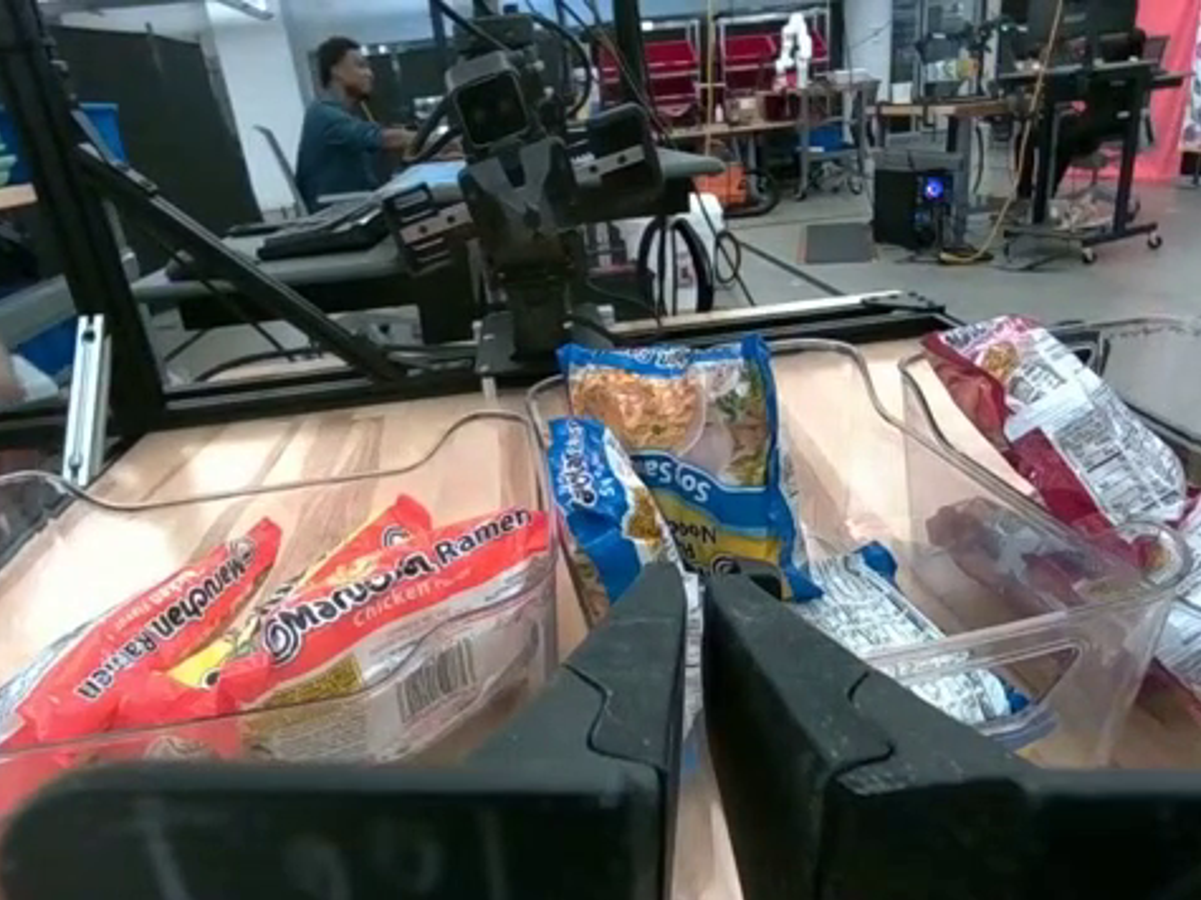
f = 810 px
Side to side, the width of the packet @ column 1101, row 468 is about 4 cm.
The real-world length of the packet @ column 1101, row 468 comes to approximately 10 cm.
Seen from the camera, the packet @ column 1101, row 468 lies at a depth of 28 cm.
